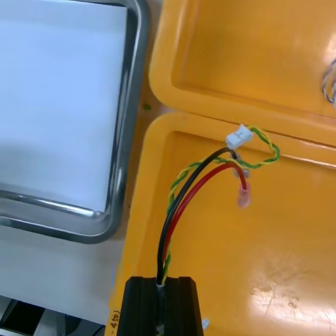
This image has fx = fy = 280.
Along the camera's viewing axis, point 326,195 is 0.283 meters out.
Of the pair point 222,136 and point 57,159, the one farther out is point 57,159.
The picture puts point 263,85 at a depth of 0.258 meters.
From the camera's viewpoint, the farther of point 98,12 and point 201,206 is point 201,206.
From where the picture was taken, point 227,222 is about 0.302 meters away.
